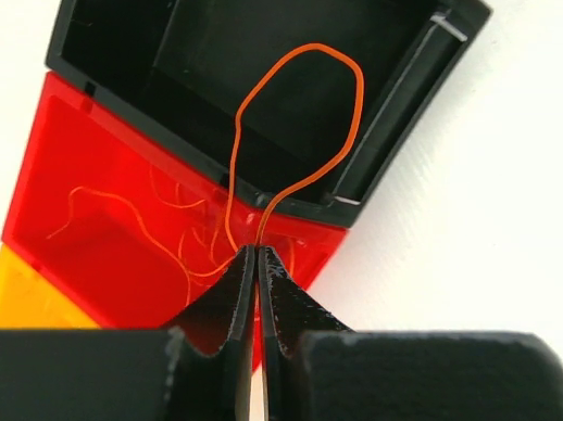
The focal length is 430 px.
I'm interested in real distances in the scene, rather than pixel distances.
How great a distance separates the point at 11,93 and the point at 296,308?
1.180ft

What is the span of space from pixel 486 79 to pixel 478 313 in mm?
125

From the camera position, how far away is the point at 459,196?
230mm

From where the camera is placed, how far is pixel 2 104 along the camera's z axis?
0.349m

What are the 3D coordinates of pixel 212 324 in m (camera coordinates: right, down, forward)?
(-0.013, 0.022, 0.080)

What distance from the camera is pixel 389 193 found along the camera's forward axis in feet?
0.797

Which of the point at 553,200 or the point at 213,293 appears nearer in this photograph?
the point at 213,293

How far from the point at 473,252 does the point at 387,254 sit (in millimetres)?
45

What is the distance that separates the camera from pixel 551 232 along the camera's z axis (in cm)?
21.8

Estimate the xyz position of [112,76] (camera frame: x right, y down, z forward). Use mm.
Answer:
(-94, -75, 231)

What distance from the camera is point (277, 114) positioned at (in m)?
0.256

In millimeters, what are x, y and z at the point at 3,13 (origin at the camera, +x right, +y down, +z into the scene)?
(-222, -158, 325)

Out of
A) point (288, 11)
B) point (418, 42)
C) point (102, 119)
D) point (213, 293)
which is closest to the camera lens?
point (213, 293)

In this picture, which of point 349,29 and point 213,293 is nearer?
point 213,293

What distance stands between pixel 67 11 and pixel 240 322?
0.200m

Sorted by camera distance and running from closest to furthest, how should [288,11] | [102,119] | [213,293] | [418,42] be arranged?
[213,293] < [418,42] < [102,119] < [288,11]

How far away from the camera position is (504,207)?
0.733 ft

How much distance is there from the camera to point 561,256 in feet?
0.719

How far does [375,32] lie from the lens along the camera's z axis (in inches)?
8.86

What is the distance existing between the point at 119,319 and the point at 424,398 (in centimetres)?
25.1

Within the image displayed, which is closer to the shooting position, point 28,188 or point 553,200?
point 553,200

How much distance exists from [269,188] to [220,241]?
0.099 meters

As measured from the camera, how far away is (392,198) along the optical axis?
243 mm
